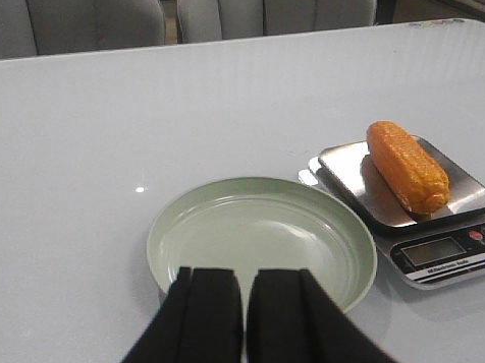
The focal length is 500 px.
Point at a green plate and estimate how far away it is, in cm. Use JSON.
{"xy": [245, 226], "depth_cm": 48.3}
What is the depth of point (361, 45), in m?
0.942
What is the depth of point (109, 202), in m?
0.520
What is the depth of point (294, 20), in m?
1.268
